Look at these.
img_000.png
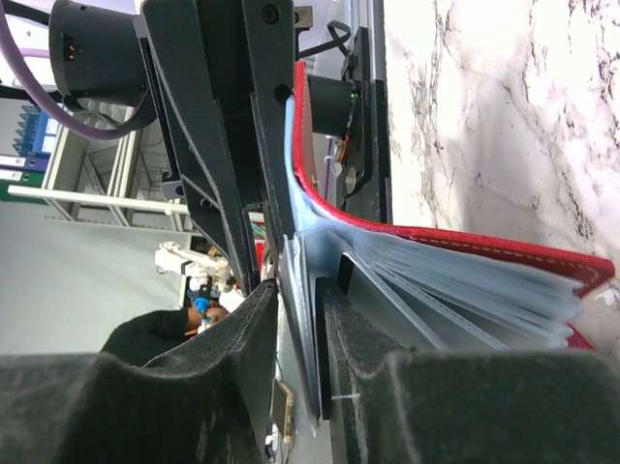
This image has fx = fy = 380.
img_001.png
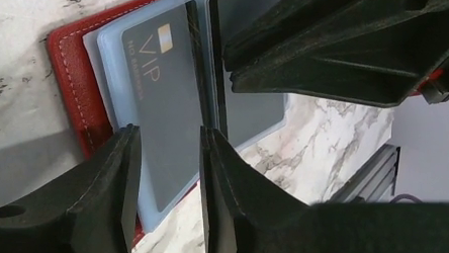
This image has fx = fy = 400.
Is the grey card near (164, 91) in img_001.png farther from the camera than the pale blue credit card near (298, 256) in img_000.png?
Yep.
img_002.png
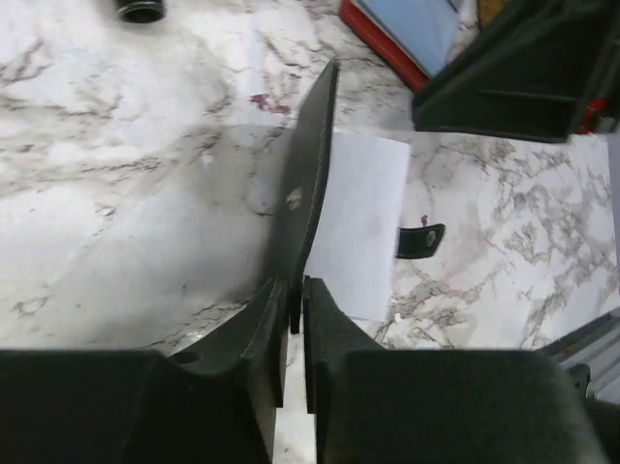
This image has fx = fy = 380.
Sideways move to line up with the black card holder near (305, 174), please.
Right 0.4 centimetres.
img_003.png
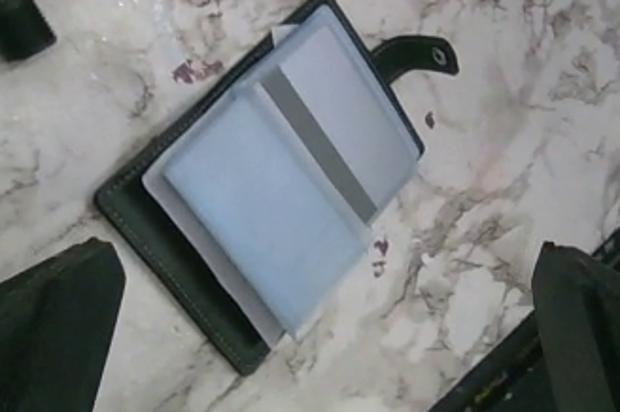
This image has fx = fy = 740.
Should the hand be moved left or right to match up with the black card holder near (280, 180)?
Left.
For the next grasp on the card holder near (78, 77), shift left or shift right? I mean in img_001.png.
Left.
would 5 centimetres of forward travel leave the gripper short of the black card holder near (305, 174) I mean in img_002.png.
Nope.
